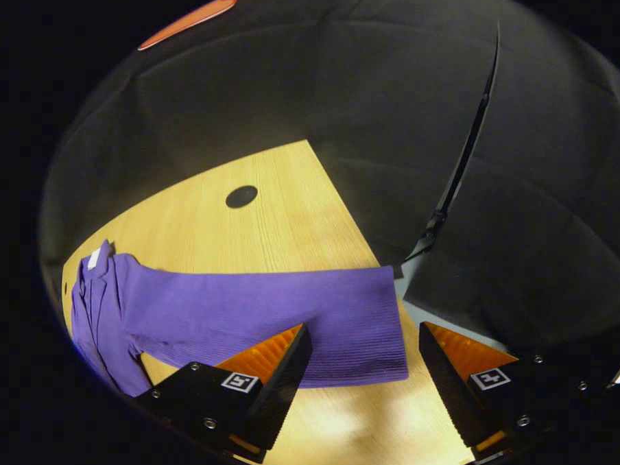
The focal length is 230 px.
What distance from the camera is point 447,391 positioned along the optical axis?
0.06 meters

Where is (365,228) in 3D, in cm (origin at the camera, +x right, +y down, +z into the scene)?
(18.1, -1.7, 71.0)

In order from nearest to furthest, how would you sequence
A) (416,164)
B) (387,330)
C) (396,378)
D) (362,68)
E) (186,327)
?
(396,378)
(387,330)
(186,327)
(362,68)
(416,164)

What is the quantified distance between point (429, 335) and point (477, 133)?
0.51m

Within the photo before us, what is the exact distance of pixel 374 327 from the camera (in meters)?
0.17

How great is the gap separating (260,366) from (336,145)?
1.505 ft

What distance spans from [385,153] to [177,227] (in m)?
0.46

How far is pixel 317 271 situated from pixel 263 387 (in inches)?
6.19

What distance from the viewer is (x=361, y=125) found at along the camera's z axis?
1.298ft

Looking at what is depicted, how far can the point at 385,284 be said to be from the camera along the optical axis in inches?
7.73

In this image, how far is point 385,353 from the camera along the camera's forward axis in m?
0.15

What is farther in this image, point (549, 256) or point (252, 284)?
point (549, 256)

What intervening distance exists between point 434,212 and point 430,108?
1.204 ft

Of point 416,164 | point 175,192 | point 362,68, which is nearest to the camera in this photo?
point 362,68

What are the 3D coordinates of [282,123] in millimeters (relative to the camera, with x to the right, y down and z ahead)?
(-63, -231, 369)

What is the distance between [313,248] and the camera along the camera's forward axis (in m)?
0.25

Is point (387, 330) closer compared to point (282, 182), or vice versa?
point (387, 330)

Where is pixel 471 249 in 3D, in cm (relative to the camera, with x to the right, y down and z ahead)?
(47.2, 5.7, 52.2)

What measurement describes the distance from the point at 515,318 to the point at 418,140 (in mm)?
718

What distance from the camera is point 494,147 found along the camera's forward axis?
12.77 inches

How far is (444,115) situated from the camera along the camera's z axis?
35.1cm

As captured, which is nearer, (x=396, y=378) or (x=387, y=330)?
(x=396, y=378)

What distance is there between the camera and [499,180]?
1.162 feet
